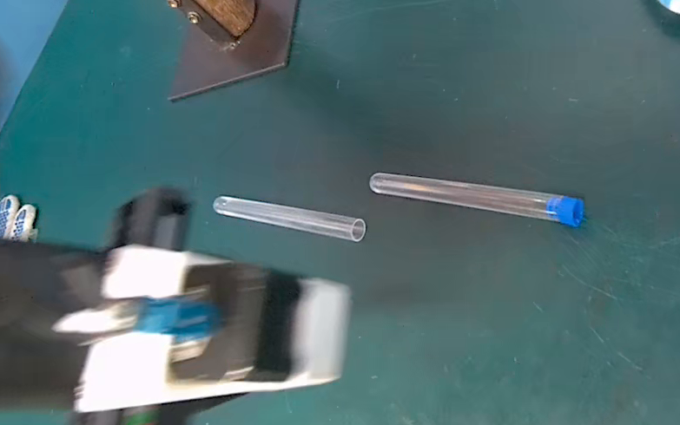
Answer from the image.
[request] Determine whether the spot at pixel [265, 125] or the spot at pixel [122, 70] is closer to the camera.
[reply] The spot at pixel [265, 125] is the nearer one.
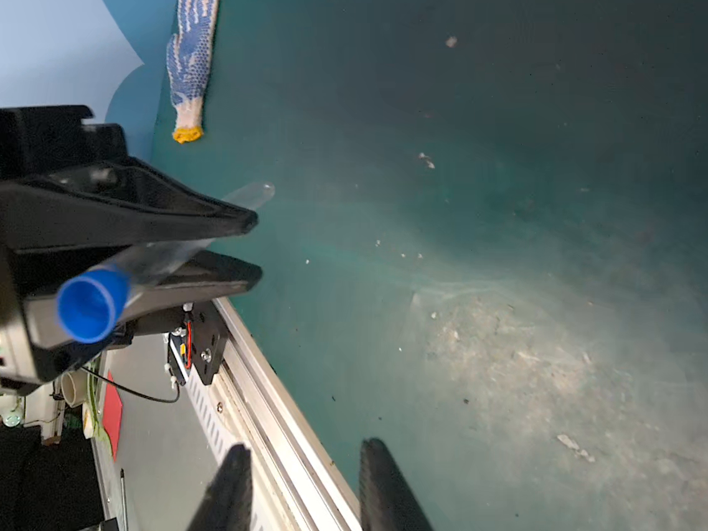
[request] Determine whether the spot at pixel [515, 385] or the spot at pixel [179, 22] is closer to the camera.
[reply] The spot at pixel [515, 385] is the nearer one.
